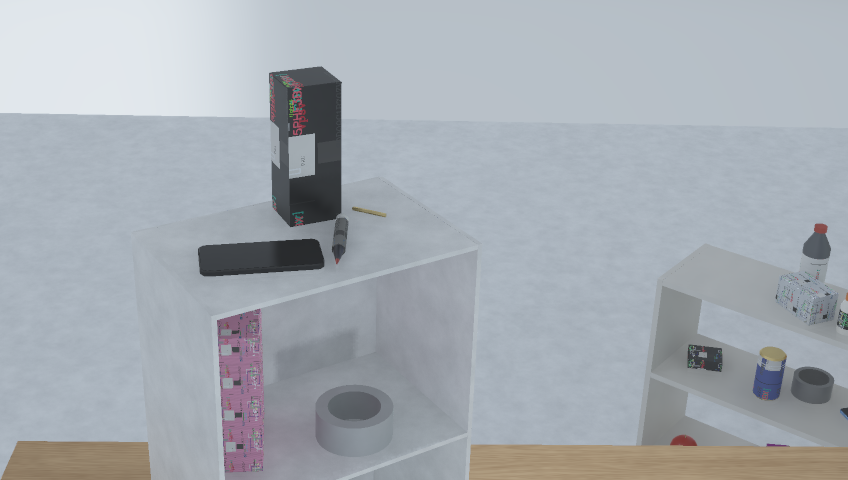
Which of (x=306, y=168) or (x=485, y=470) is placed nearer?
(x=306, y=168)

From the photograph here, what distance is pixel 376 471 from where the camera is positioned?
6.810ft

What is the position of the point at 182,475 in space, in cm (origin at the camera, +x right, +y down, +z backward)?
(-33.2, 32.4, -169.6)

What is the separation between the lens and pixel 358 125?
20.402 ft

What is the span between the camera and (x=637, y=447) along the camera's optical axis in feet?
7.54

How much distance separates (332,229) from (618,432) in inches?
94.46

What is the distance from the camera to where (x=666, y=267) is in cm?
491.3

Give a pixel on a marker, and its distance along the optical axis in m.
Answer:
[340, 236], 1.623 m

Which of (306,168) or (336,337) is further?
(336,337)

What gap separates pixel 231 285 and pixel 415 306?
1.256 ft

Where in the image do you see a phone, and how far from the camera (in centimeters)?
(260, 257), 158.3 centimeters

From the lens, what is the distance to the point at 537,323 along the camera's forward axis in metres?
4.48

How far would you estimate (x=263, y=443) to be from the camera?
174.1cm

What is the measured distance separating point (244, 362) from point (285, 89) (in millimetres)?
360

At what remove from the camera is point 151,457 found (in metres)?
1.81

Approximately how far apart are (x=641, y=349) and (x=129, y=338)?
5.882 feet

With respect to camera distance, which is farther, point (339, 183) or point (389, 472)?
point (389, 472)

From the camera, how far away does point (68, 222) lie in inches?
201.30

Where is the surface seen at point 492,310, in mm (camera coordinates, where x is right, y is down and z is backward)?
(253, 260, -4556)
